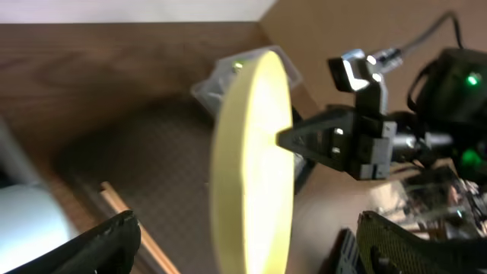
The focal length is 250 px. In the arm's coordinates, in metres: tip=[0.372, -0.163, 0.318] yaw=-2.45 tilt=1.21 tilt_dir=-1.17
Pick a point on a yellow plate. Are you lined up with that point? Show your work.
Yellow plate: pixel (239, 147)
Spot straight below the gripper: below the picture
Gap right in the picture ≈ 0.005 m
Gap up in the picture ≈ 0.044 m
Picture right, in the arm's axes = (cos(yaw), sin(yaw)) = (cos(-2.45), sin(-2.45)) = (-0.770, -0.638)
Picture up, in the arm's axes = (-sin(yaw), cos(yaw)) = (0.638, -0.770)
Move = gap right × picture right + gap up × picture up = 0.005 × (-0.770, -0.638) + 0.044 × (0.638, -0.770) = (0.024, -0.037) m
New position = tip + move = (0.372, -0.163) + (0.024, -0.037) = (0.396, -0.200) m
Length of the move = √(0.024² + (-0.037)²) = 0.044 m
Lined up (within 0.02 m)? 0.044 ≥ 0.02, so no
